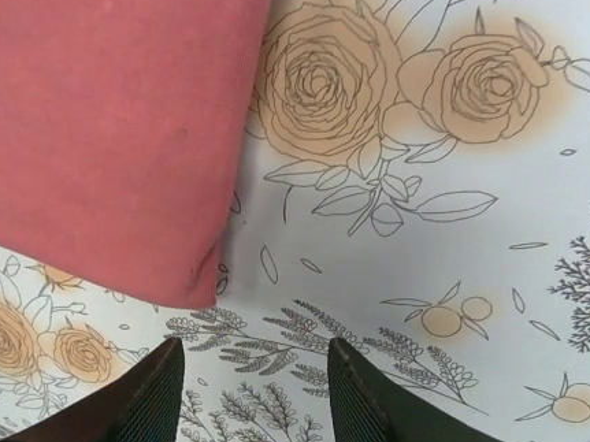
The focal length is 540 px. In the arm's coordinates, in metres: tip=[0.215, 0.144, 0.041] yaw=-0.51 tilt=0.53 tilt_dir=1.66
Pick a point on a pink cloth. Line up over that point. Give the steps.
Pink cloth: at (41, 97)
Where the gripper would land: (286, 300)
Gap right in the picture ≈ -0.073 m
Gap up in the picture ≈ 0.062 m
Picture right, in the arm's axes = (cos(yaw), sin(yaw)) = (cos(-0.51), sin(-0.51)) = (0.873, -0.488)
Picture up, in the arm's axes = (-sin(yaw), cos(yaw)) = (0.488, 0.873)
Move = gap right × picture right + gap up × picture up = -0.073 × (0.873, -0.488) + 0.062 × (0.488, 0.873) = (-0.033, 0.090) m
New position = tip + move = (0.215, 0.144) + (-0.033, 0.090) = (0.182, 0.234) m
Distance to move = √((-0.033)² + 0.090²) = 0.096 m
Lined up already (within 0.02 m)? 0.096 ≥ 0.02, so no
